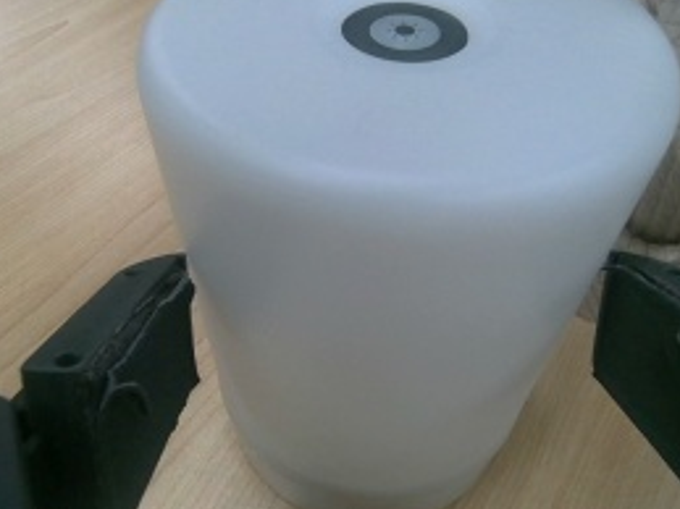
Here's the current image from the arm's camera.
Distance of the point at x=53, y=303 relative to the white cylinder near x=408, y=226? Reply in plain English.
Just about 16.5 cm.
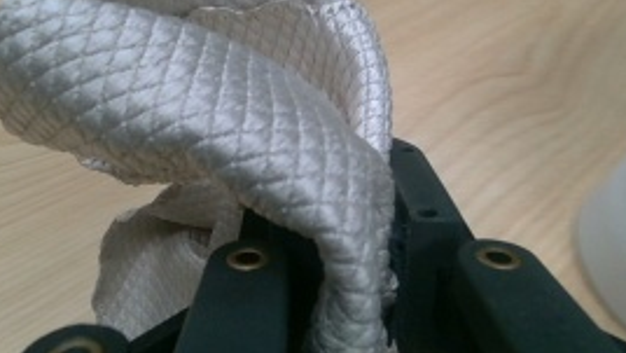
Distance of the point at x=265, y=104 relative to the bunched-up white cloth near x=206, y=104? Reply in plain English.
Just about 0.8 cm.
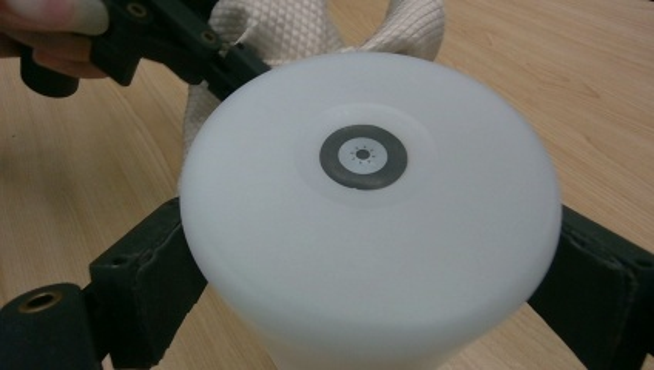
Distance of the point at x=619, y=107 relative to the white cylinder near x=370, y=224? Reply in plain English.
Just about 29.4 cm.
